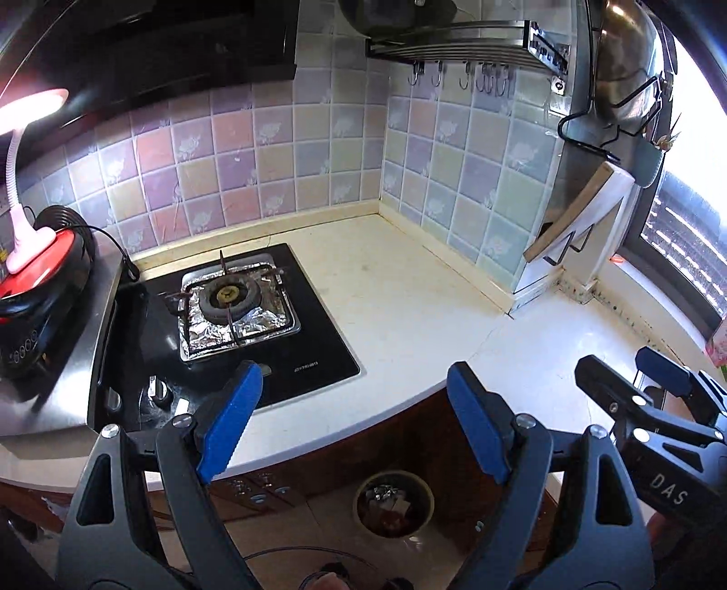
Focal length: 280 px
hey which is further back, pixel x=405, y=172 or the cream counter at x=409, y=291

Pixel x=405, y=172.

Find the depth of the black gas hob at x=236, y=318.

0.451 metres.

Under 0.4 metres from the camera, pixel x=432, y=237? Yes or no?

No.

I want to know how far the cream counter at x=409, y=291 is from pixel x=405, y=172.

0.338 metres.

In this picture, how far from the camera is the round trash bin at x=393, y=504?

0.748 metres.

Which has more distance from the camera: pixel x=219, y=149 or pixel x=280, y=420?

Pixel x=219, y=149.

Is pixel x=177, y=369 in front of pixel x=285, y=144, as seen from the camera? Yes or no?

Yes.

